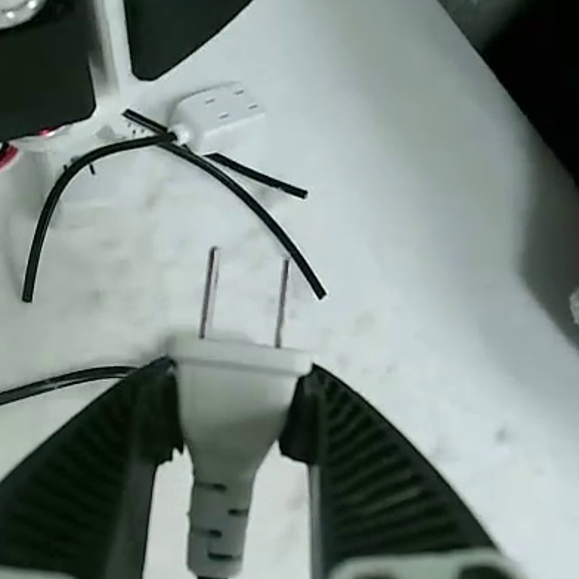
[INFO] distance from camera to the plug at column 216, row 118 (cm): 35.7
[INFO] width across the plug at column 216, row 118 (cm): 3.3
